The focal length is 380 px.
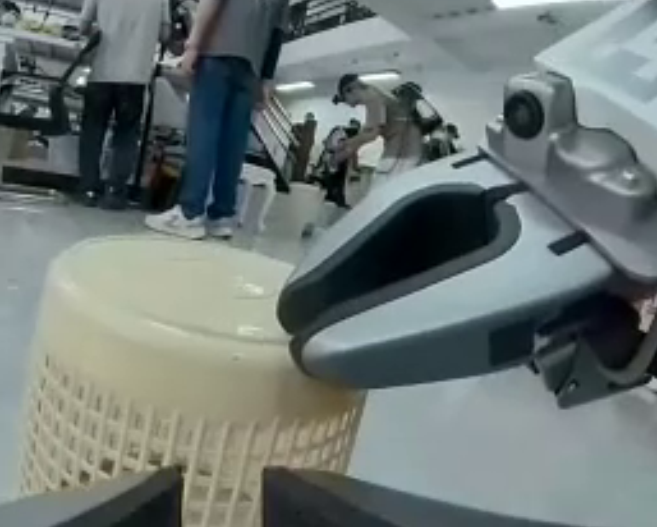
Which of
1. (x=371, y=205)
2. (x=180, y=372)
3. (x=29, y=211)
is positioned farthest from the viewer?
(x=29, y=211)

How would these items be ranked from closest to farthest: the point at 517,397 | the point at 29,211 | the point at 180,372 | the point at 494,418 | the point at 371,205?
the point at 180,372, the point at 371,205, the point at 494,418, the point at 517,397, the point at 29,211

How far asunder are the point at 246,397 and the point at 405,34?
18.370 feet

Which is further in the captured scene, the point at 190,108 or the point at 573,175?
the point at 190,108

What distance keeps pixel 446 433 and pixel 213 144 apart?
5.048ft

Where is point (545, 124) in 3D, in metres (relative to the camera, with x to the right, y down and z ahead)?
(0.086, -0.053, 0.145)

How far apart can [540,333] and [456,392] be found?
789 mm

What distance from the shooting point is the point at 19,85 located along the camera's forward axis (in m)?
1.715

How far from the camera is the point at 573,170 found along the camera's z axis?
0.441 feet

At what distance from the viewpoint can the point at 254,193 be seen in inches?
100.71

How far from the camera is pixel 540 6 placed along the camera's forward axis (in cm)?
341.7

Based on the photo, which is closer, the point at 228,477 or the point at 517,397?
the point at 228,477

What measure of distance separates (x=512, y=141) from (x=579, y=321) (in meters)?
0.074

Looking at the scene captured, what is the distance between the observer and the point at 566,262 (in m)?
0.123

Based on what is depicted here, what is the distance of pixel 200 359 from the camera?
0.400ft

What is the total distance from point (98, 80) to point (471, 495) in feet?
7.699

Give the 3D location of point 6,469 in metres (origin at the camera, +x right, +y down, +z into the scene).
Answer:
(-0.299, 0.205, 0.258)

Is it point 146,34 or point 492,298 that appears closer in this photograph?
point 492,298

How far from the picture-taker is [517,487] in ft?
1.781

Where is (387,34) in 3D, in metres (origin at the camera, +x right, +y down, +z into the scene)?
(0.900, -3.036, 4.909)

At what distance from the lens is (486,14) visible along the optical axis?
3.944 meters

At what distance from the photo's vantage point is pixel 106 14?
168.1 cm

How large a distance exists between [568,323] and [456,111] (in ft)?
19.562
